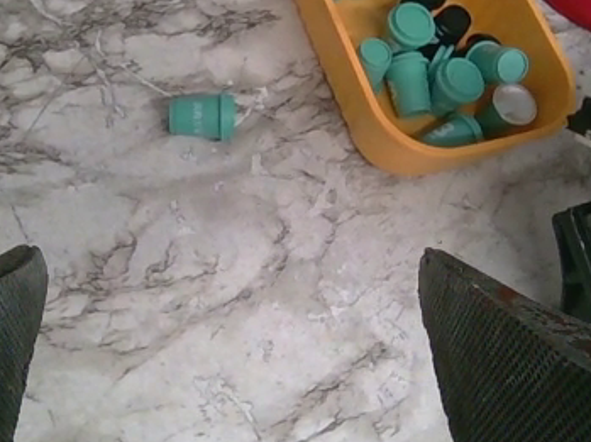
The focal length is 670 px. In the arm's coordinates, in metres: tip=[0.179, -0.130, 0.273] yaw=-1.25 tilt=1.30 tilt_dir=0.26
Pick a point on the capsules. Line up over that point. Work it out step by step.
Capsules: at (456, 85)
Where the gripper would land: (143, 394)
Gap right in the image ~ 0.209 m
Gap up in the image ~ 0.209 m
Image right, in the arm's axes = (cos(yaw), sin(yaw)) = (cos(-1.25), sin(-1.25)) = (0.315, -0.949)
Image up, in the arm's axes = (-sin(yaw), cos(yaw)) = (0.949, 0.315)
Move = gap right * image right + gap up * image up = 0.209 * (0.315, -0.949) + 0.209 * (0.949, 0.315) = (0.264, -0.133) m
New position = tip + move = (0.179, -0.130) + (0.264, -0.133) = (0.443, -0.263) m
Distance to move = sqrt(0.264**2 + (-0.133)**2) = 0.296 m
Lined up already (within 0.02 m)? 0.296 >= 0.02, so no
